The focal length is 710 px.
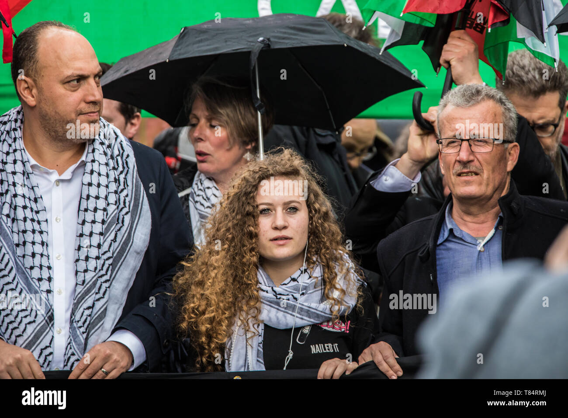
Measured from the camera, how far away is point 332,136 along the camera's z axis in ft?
16.8

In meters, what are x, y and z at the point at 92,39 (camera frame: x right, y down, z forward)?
(-1.47, -1.30, 5.43)

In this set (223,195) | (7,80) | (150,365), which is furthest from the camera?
(7,80)

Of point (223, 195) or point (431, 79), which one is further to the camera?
point (431, 79)

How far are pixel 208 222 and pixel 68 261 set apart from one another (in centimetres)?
87

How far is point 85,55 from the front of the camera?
3557mm

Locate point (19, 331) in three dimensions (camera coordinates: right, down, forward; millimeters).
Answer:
(-1230, 568, 3283)

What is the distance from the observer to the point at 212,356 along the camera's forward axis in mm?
3393

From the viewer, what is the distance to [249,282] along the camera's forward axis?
11.5 ft

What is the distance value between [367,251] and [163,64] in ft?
5.48

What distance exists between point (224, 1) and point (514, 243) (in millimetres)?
3201

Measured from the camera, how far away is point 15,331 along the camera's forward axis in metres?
3.29

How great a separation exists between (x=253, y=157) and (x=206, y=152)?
0.30 meters

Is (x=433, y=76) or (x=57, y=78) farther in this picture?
(x=433, y=76)

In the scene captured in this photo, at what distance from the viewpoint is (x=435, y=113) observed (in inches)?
155

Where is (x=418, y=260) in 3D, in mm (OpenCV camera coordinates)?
(665, 253, 3482)

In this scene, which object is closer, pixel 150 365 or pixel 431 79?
pixel 150 365

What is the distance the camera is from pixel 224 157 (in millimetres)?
4449

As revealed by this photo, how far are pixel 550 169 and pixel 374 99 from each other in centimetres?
132

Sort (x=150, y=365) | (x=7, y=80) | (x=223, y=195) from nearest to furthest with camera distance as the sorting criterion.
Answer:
(x=150, y=365) < (x=223, y=195) < (x=7, y=80)

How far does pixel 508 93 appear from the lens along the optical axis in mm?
4344

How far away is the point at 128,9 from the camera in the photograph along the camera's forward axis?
212 inches

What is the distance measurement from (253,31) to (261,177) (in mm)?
1040
